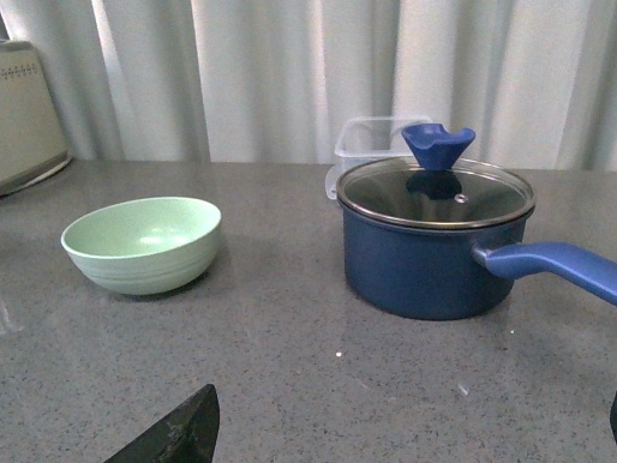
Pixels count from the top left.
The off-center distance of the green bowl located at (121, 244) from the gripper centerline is 245 millimetres left.
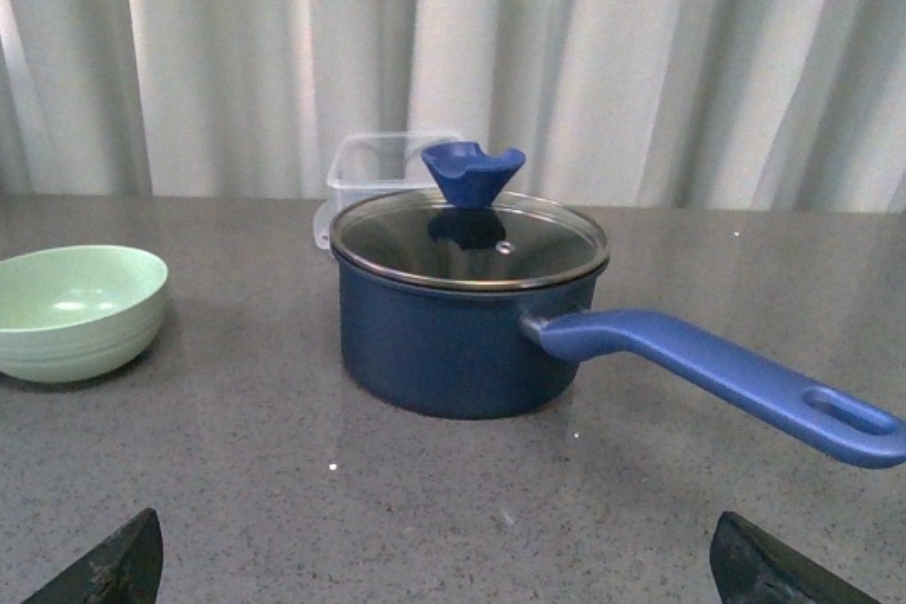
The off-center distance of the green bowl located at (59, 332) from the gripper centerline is 181 millimetres left.
